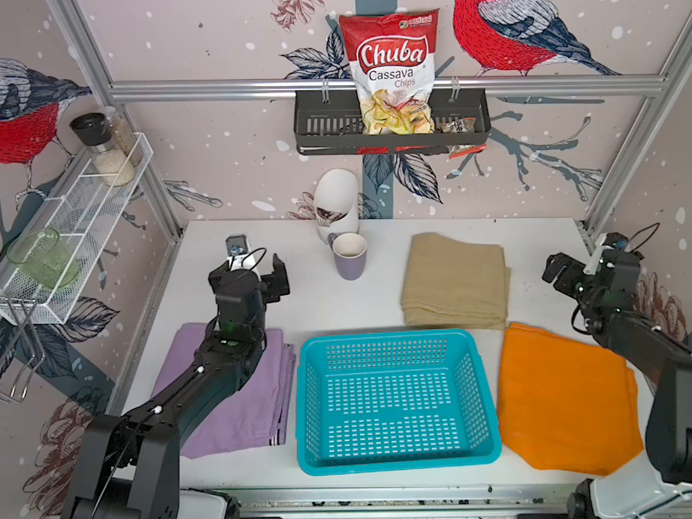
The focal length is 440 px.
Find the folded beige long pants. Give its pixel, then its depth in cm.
(448, 283), 108.2 cm
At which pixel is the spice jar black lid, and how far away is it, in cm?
(92, 128), 80.1 cm
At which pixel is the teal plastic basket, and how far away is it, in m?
(389, 400), 0.912 m
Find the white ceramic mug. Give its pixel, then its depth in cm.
(336, 196), 115.4 cm
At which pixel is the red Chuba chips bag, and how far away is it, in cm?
(391, 56), 81.5 cm
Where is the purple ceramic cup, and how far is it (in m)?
(349, 249), 1.092 m
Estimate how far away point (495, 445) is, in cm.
75.4
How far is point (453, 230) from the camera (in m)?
1.239
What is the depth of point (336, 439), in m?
0.864
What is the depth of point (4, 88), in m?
0.712
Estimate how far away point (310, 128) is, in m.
0.951
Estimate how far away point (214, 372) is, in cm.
58.8
